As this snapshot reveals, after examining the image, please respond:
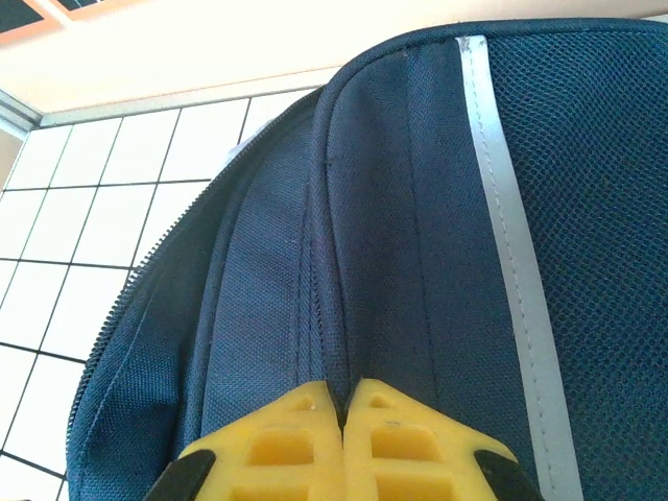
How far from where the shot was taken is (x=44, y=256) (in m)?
0.49

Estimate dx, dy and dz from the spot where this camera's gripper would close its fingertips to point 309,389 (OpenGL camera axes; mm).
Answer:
(-7, 7, 8)

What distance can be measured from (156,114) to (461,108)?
446 mm

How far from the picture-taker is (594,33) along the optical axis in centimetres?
16.7

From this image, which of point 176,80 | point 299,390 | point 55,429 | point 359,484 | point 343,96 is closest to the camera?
point 359,484

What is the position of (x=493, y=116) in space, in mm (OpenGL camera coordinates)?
(62, 54, -160)

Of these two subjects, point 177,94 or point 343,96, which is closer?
point 343,96

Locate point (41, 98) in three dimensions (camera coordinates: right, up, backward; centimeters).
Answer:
(-41.5, 22.2, -57.9)

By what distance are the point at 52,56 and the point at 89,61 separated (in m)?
0.05

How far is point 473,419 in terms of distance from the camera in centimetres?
13.1

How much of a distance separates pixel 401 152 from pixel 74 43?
0.49 metres

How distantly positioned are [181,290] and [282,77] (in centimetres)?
35.0

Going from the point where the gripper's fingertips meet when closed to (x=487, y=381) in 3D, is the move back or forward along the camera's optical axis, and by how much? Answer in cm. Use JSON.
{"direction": "forward", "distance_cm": 4.1}

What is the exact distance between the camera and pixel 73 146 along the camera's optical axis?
1.801 ft

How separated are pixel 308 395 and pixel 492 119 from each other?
0.426 ft

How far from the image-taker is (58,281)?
0.47 meters

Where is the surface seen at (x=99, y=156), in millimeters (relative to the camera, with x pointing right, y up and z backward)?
(-296, 125, -518)

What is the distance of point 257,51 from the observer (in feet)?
1.37

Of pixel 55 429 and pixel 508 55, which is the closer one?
pixel 508 55

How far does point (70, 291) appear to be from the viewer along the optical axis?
0.46 metres

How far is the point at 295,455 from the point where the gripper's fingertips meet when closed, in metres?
0.02

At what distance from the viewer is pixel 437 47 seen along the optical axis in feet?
0.55

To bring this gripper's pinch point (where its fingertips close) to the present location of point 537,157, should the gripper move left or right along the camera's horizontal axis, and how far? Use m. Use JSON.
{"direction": "right", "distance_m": 0.074}

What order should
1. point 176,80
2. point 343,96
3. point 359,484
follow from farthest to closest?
point 176,80 > point 343,96 > point 359,484

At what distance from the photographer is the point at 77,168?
1.735ft

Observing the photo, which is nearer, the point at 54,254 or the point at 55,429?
the point at 55,429

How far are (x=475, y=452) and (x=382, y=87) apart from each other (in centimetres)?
13.6
